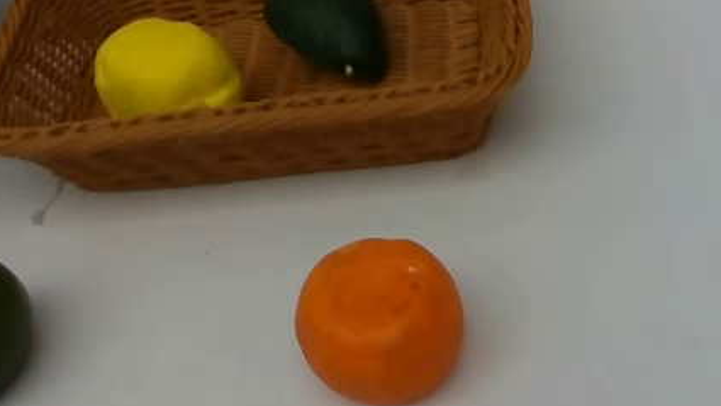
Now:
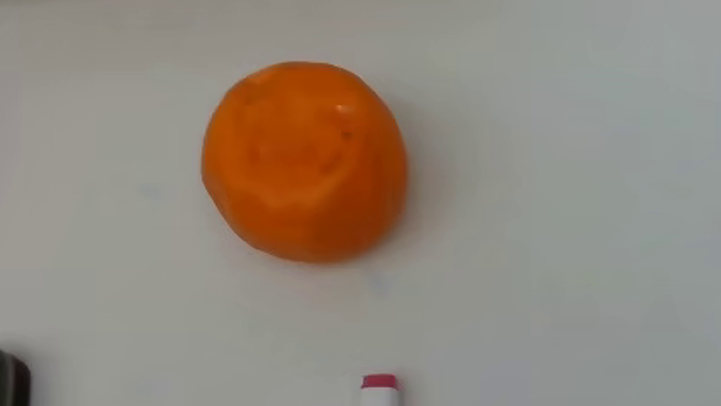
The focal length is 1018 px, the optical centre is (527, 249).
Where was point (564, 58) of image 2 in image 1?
[597, 245]
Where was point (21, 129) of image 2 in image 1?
[143, 312]
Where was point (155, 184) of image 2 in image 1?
[251, 350]
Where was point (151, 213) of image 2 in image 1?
[246, 372]
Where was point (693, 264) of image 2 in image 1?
[714, 403]
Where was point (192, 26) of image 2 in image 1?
[290, 231]
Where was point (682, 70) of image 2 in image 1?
[699, 252]
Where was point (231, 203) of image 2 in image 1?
[317, 343]
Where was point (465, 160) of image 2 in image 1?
[514, 325]
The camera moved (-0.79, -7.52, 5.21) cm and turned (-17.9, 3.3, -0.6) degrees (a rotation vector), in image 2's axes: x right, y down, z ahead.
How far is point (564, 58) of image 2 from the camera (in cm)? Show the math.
In image 1: (597, 245)
Lens distortion: small
Corrected for the turn = (597, 245) rotated by (17.9, -3.3, 0.6) degrees = (542, -83)
Shift in y = -83 - 58 = -141 px
Pixels from centre = -83 - 249 = -332 px
Depth = (focal length * move down - pixels from centre * move ahead) / shift = (1018 * (-7.52) - (-332) * 5.21) / (-141) = (-7655.36 - (-1729.72)) / (-141) = -5925.64 / (-141) = 42.0 cm
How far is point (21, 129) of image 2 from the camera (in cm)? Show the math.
In image 1: (143, 312)
Lens distortion: small
Corrected for the turn = (143, 312) rotated by (17.9, -3.3, 0.6) degrees = (62, -19)
Shift in y = -19 - 129 = -148 px
Pixels from centre = -19 - 249 = -268 px
Depth = (focal length * move down - pixels from centre * move ahead) / shift = (1018 * (-7.52) - (-268) * 5.21) / (-148) = (-7655.36 - (-1396.28)) / (-148) = -6259.08 / (-148) = 42.3 cm
